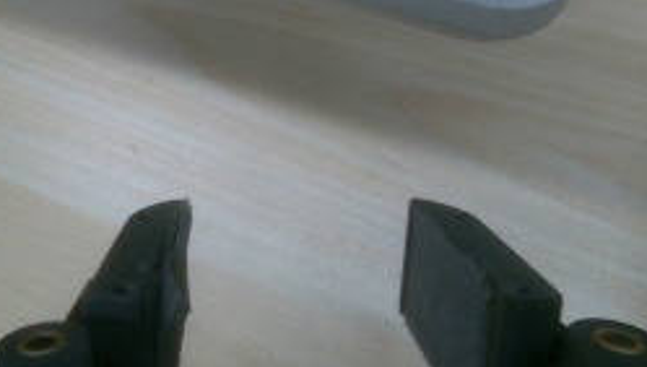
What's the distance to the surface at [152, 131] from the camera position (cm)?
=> Approx. 16.3 centimeters.
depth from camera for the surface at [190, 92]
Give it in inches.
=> Approx. 6.6 inches.
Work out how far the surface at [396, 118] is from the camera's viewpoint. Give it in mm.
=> Approx. 164 millimeters.
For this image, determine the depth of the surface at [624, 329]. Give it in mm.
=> Approx. 74 millimeters.
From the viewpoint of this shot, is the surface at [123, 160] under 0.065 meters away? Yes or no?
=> No.
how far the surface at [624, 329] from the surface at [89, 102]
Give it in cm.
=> Approx. 14.9 centimeters.
